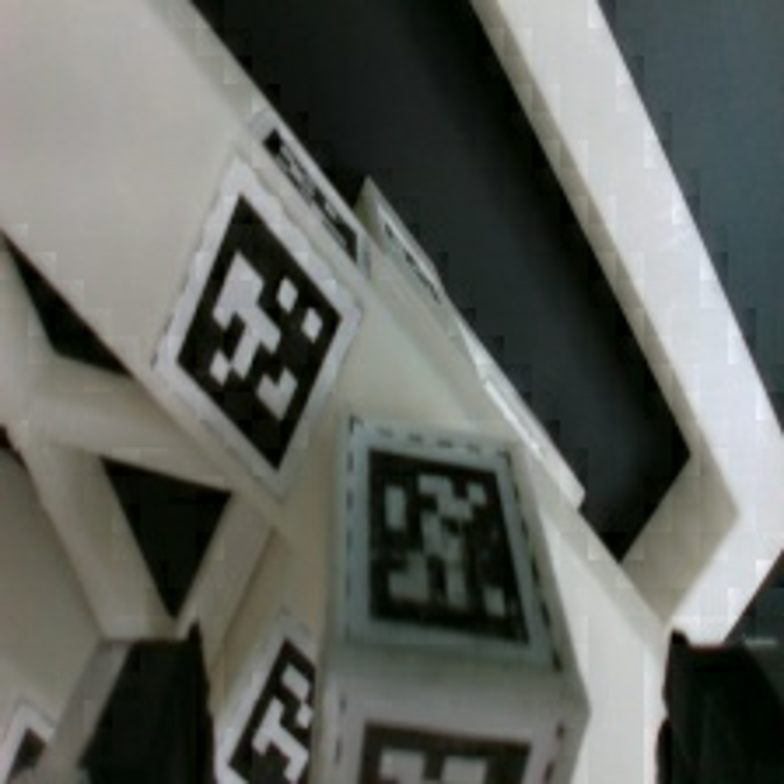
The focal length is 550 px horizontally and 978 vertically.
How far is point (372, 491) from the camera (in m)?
0.078
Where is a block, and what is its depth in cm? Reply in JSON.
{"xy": [446, 656], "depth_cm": 6.5}
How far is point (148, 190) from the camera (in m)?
0.090
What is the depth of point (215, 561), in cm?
11.3
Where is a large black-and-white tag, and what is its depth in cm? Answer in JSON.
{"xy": [257, 337], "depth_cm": 9.6}
